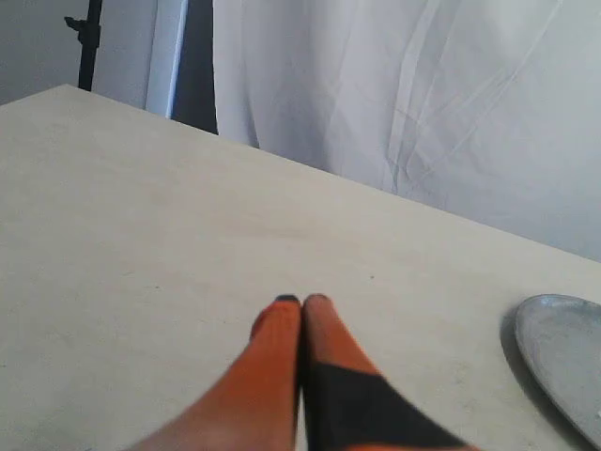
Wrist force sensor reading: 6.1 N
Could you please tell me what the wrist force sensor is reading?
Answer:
The wrist force sensor is reading 6.1 N.
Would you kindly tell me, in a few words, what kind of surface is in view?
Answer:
A light beige tabletop
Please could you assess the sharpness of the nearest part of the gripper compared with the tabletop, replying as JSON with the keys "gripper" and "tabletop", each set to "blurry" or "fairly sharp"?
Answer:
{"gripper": "blurry", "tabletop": "fairly sharp"}
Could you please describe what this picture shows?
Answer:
A gripper with reddish-orange fingers reaches over a mostly empty, light-coloured surface, with a grey metallic rounded object at the right edge and white fabric hanging behind.
Which one is deeper in the image, the spot at (x=152, y=81) or the dark stand seen at (x=89, y=42)?
Answer:
That's the spot at (x=152, y=81).
